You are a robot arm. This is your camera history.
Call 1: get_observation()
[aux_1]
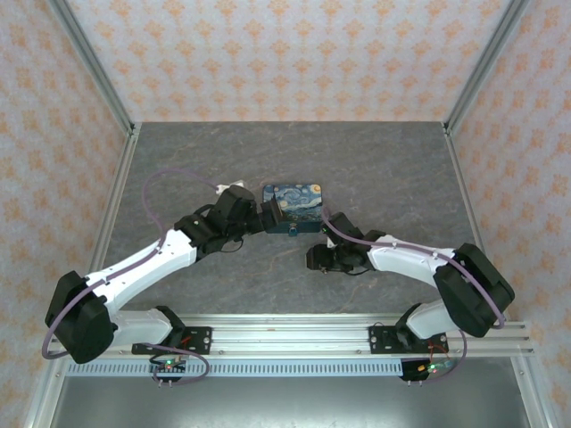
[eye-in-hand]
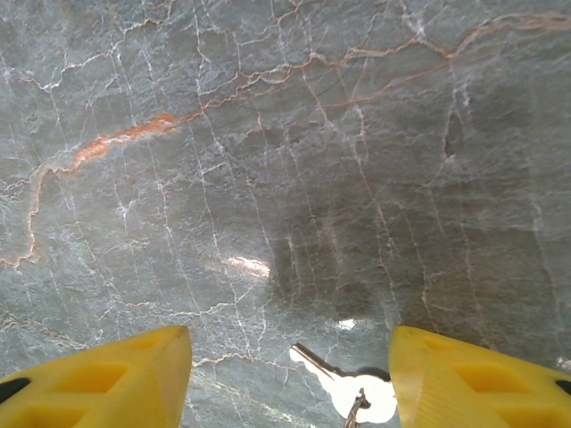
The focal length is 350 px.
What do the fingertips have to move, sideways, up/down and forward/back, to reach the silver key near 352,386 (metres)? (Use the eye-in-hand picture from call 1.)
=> right: 0.019 m; down: 0.021 m; forward: 0.002 m
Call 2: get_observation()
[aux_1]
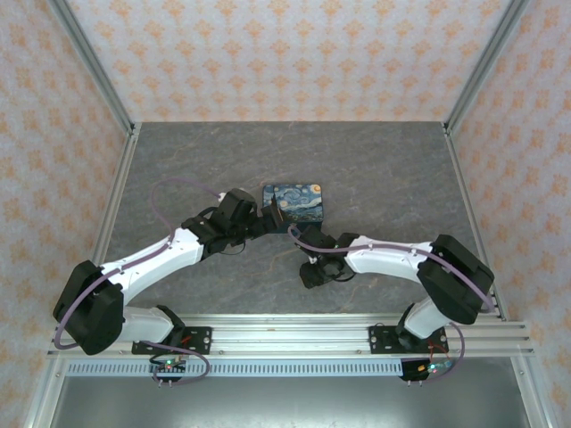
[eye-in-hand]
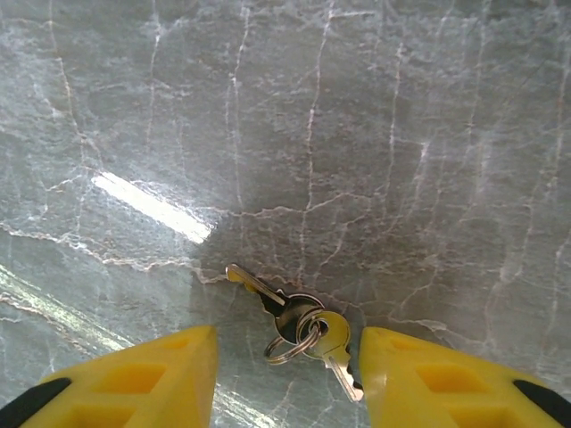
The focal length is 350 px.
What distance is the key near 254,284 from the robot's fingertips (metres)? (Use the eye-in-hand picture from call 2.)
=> 0.018 m
